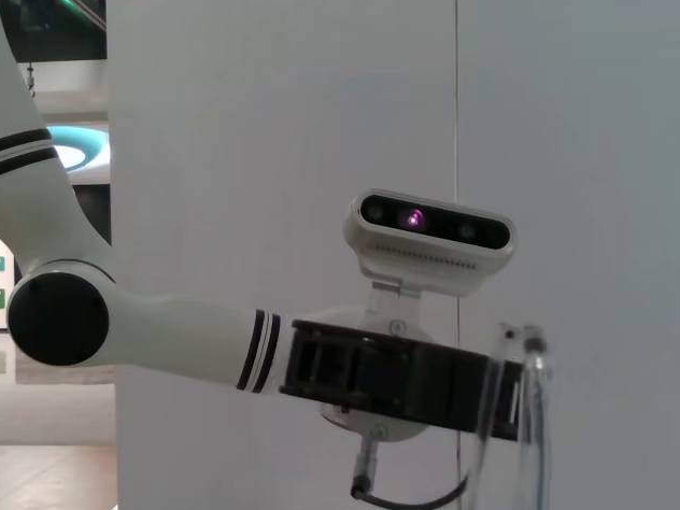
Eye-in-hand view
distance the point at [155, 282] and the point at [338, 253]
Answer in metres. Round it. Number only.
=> 0.22
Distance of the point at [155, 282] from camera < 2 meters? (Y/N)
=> Y
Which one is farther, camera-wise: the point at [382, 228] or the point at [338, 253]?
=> point at [338, 253]
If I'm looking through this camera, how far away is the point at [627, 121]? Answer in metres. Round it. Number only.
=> 0.68
